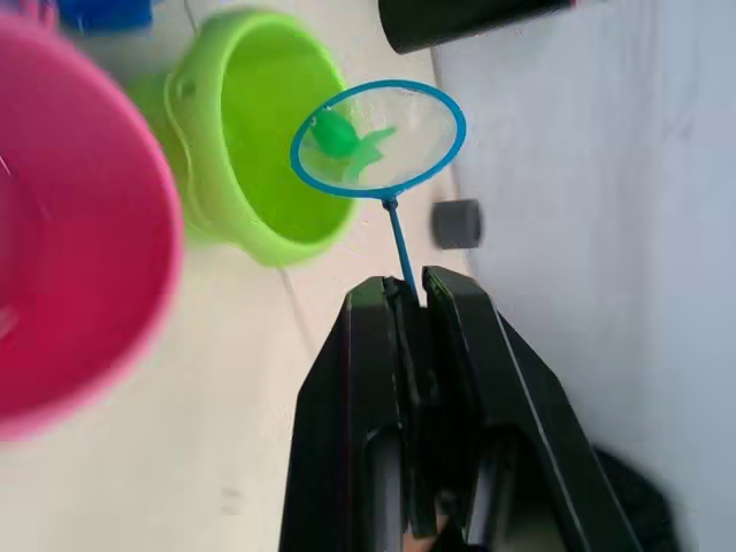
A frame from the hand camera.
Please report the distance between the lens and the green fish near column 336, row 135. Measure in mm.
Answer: 202 millimetres.
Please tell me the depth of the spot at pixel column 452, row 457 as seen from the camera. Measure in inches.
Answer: 2.5 inches.
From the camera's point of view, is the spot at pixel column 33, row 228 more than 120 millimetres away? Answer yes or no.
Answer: Yes.
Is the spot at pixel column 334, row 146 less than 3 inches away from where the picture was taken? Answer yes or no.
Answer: No.
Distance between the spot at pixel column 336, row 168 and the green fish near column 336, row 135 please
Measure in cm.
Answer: 1.9 centimetres.
